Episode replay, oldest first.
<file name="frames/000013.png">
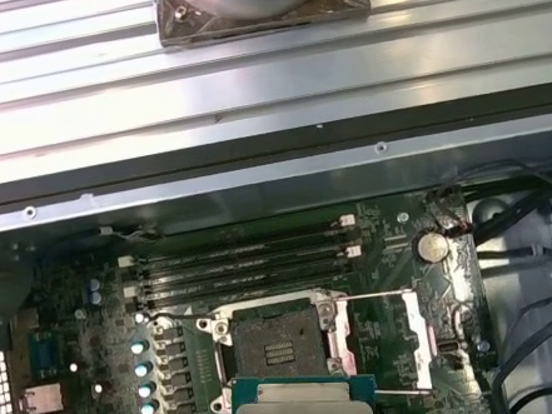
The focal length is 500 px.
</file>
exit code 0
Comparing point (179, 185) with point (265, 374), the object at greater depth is point (265, 374).
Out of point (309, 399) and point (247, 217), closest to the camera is point (309, 399).
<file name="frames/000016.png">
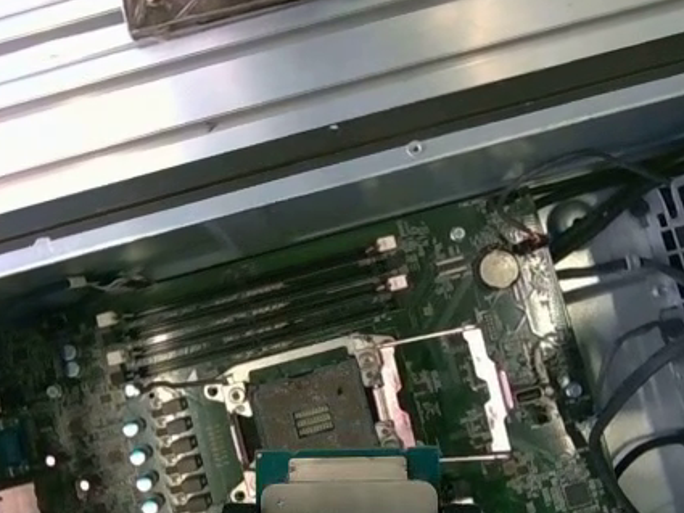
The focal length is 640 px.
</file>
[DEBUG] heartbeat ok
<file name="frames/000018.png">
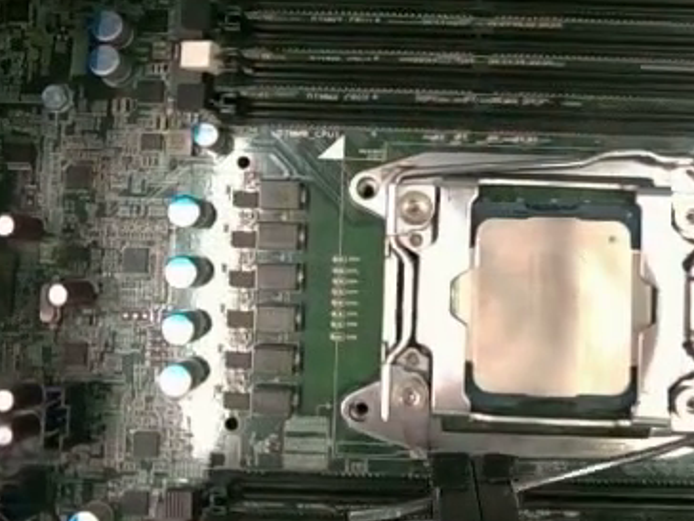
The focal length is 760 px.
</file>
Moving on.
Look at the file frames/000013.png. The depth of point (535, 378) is 331 millimetres.
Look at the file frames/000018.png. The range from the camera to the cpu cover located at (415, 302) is 188 millimetres.
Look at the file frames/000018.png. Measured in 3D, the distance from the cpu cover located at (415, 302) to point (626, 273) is 52 millimetres.
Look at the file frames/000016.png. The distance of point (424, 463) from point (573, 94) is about 118 millimetres.
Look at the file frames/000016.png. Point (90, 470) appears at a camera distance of 321 millimetres.
